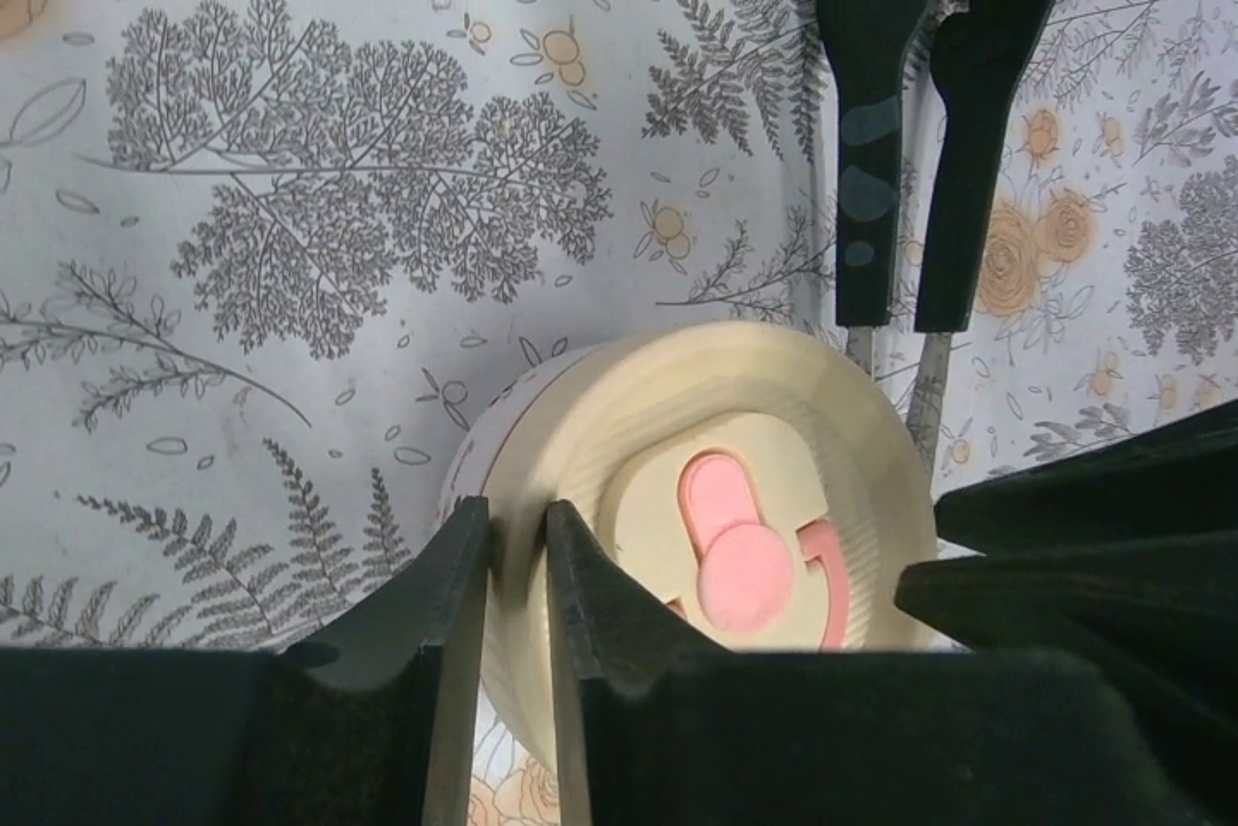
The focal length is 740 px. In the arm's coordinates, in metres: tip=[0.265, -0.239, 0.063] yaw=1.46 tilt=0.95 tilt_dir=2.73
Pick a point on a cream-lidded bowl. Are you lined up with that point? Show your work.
Cream-lidded bowl: pixel (716, 437)
Where the gripper would land, going straight down: (519, 514)
Error right in the picture ~ 0.043 m
Error up in the picture ~ 0.016 m
Picture right, in the arm's axes = (cos(yaw), sin(yaw)) = (cos(1.46), sin(1.46)) = (0.111, 0.994)
Picture up, in the arm's axes = (-sin(yaw), cos(yaw)) = (-0.994, 0.111)
Move = error right * picture right + error up * picture up = 0.043 * (0.111, 0.994) + 0.016 * (-0.994, 0.111) = (-0.011, 0.045) m
New position = tip + move = (0.265, -0.239) + (-0.011, 0.045) = (0.254, -0.194) m
Length of the move = sqrt((-0.011)**2 + 0.045**2) = 0.046 m
Lined up (within 0.02 m)? 0.046 >= 0.02, so no
